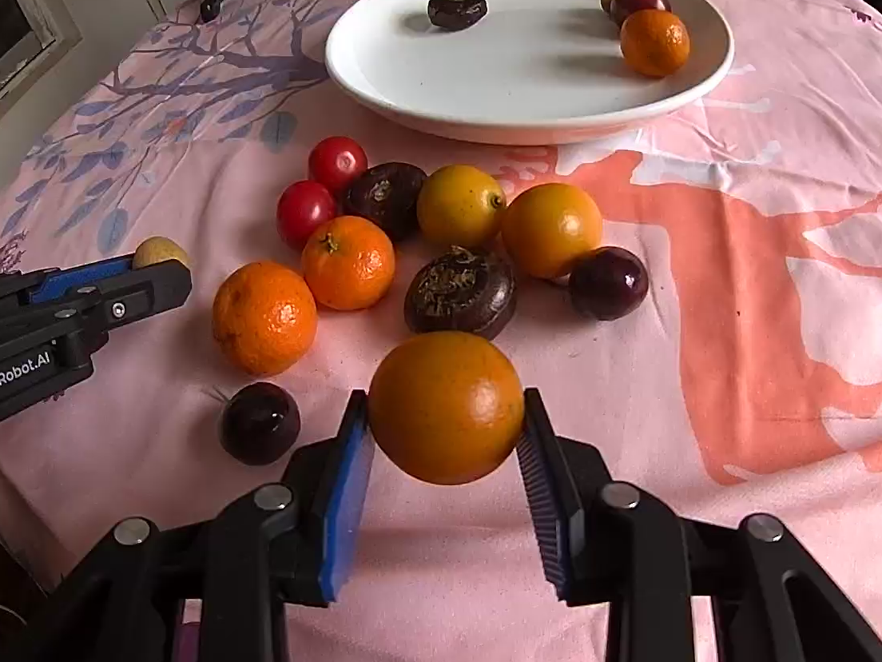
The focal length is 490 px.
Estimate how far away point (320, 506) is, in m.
0.074
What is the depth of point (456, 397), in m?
0.100
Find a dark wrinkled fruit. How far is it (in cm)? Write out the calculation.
Pixel: (466, 289)
Edges: (410, 287), (516, 297)
Size in the image = sqrt((516 - 410)^2 + (297 - 287)^2) = 106 px
Real size: about 3.8 cm
Depth = focal length * real size / size in the image = 490 * 3.8 / 106 = 17.6 cm
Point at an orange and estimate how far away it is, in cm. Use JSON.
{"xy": [444, 401], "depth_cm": 10.0}
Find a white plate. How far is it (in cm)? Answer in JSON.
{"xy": [537, 73], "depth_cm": 27.2}
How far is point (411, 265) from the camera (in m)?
0.207
